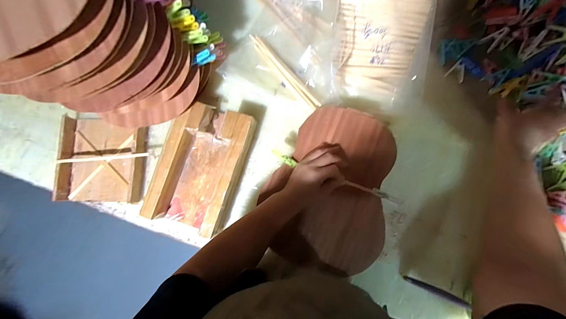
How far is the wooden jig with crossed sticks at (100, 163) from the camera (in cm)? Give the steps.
Opposite edges: (56, 158), (146, 158)
Actual span ≈ 21.6 cm
Apparent span = 146 − 56 = 90 px
Focal length ≈ 240 px
Distance = focal length × actual span / apparent span = 240 × 21.6 / 90 = 57.6 cm
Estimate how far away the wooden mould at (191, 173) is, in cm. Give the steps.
Opposite edges: (244, 113), (200, 235)
Actual span ≈ 28.8 cm
Apparent span = √((244 − 200)² + (235 − 113)²) = 130 px
Distance = focal length × actual span / apparent span = 240 × 28.8 / 130 = 53.2 cm
